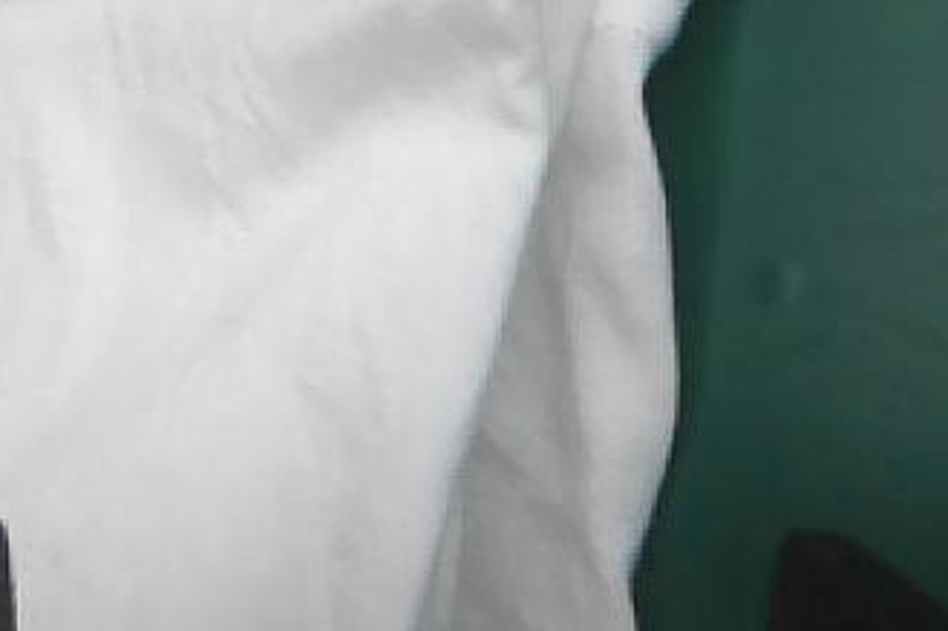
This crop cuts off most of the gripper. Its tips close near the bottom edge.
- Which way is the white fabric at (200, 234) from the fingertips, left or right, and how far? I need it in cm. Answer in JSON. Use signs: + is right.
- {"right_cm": -2.9}
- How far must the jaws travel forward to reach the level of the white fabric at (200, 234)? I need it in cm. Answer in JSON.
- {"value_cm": 10.5}
